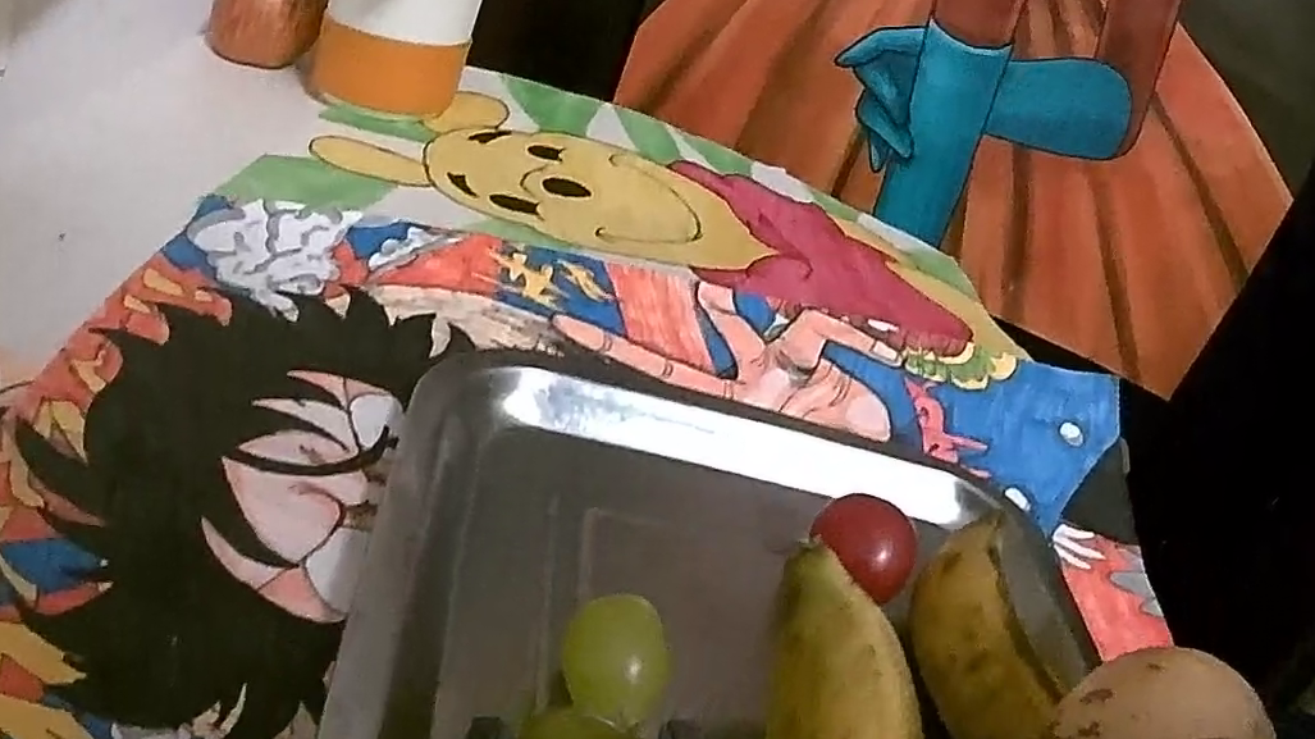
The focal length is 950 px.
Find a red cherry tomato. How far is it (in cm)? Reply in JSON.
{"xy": [870, 539], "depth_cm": 24.4}
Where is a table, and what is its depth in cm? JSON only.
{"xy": [63, 228], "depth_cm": 29.0}
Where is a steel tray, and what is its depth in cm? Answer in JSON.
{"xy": [524, 446], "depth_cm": 26.9}
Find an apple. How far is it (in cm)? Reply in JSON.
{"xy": [268, 14], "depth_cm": 44.0}
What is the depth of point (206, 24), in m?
0.47
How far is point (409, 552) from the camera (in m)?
0.21
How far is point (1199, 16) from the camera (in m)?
0.58
